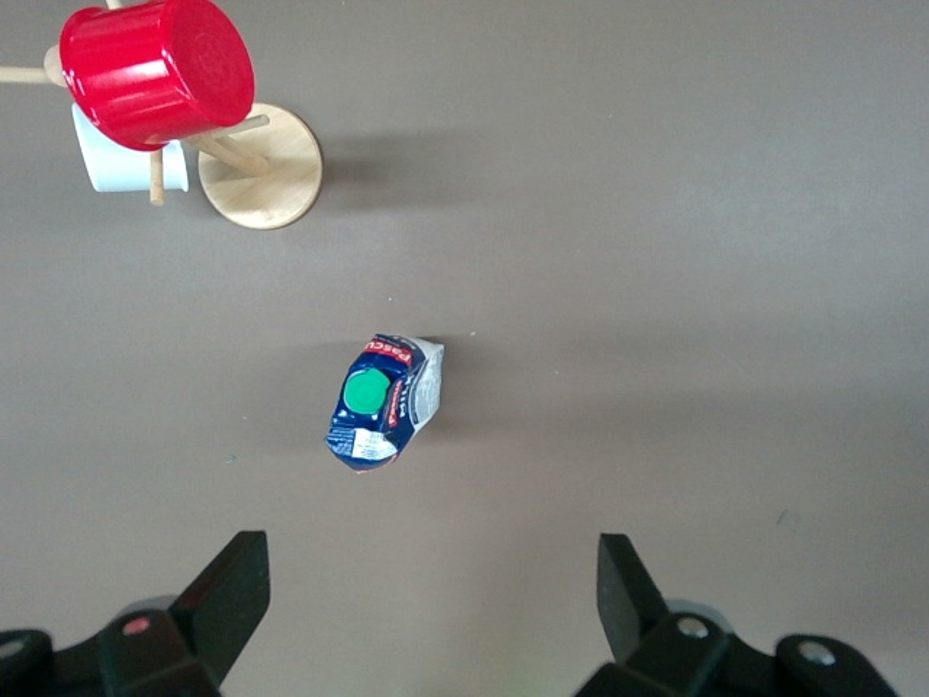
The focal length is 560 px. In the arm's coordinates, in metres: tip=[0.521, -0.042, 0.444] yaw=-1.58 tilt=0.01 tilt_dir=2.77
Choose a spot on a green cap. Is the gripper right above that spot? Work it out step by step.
Green cap: at (366, 388)
Where the gripper would land: (462, 369)
Gap right in the image ≈ -0.069 m
Gap up in the image ≈ 0.011 m (measured parallel to the ground, though from here the point appears below the landing spot)
Image right, in the arm's axes = (cos(yaw), sin(yaw)) = (cos(-1.58), sin(-1.58)) = (-0.009, -1.000)
Image up, in the arm's axes = (-sin(yaw), cos(yaw)) = (1.000, -0.009)
Move = gap right × image right + gap up × image up = -0.069 × (-0.009, -1.000) + 0.011 × (1.000, -0.009) = (0.012, 0.069) m
New position = tip + move = (0.521, -0.042) + (0.012, 0.069) = (0.533, 0.027) m
Distance to move = √(0.012² + 0.069²) = 0.070 m
Lined up (within 0.02 m)? 0.070 ≥ 0.02, so no
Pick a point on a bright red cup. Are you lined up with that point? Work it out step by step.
Bright red cup: at (160, 71)
Where the gripper would land: (462, 369)
Gap right in the image ≈ -0.144 m
Gap up in the image ≈ 0.196 m
Image right, in the arm's axes = (cos(yaw), sin(yaw)) = (cos(-1.58), sin(-1.58)) = (-0.009, -1.000)
Image up, in the arm's axes = (-sin(yaw), cos(yaw)) = (1.000, -0.009)
Move = gap right × image right + gap up × image up = -0.144 × (-0.009, -1.000) + 0.196 × (1.000, -0.009) = (0.197, 0.142) m
New position = tip + move = (0.521, -0.042) + (0.197, 0.142) = (0.718, 0.100) m
Distance to move = √(0.197² + 0.142²) = 0.243 m
Lined up (within 0.02 m)? 0.243 ≥ 0.02, so no
